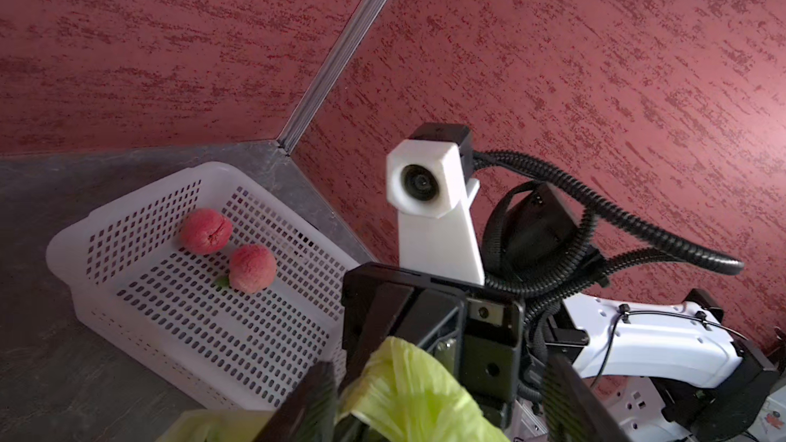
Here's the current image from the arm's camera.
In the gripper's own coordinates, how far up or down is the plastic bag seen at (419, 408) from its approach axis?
1.7 in down

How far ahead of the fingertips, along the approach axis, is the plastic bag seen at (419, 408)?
0.7 in

